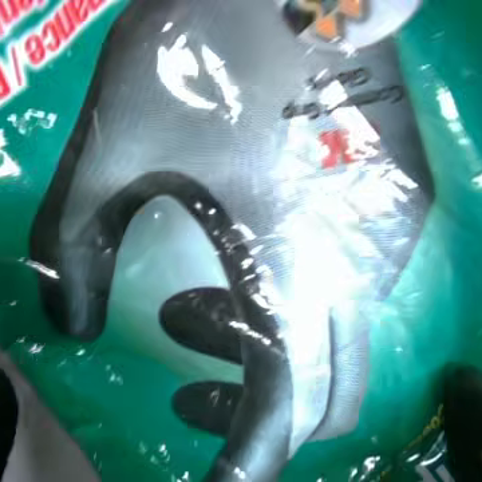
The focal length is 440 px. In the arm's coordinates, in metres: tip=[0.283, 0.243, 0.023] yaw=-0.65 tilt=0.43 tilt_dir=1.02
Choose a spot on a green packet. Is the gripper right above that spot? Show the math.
Green packet: at (178, 285)
Spot straight below the gripper: (229, 391)
Offset right in the picture: about -0.012 m
Offset up in the picture: about 0.024 m
Picture right, in the arm's axes = (cos(yaw), sin(yaw)) = (cos(-0.65), sin(-0.65)) = (0.796, -0.605)
Picture up, in the arm's axes = (-sin(yaw), cos(yaw)) = (0.605, 0.796)
Move = offset right * picture right + offset up * picture up = -0.012 * (0.796, -0.605) + 0.024 * (0.605, 0.796) = (0.005, 0.026) m
Target = tip + move = (0.283, 0.243) + (0.005, 0.026) = (0.288, 0.269) m
Length of the move = sqrt(0.005^2 + 0.026^2) = 0.026 m
Lined up (within 0.02 m)? 0.026 >= 0.02, so no
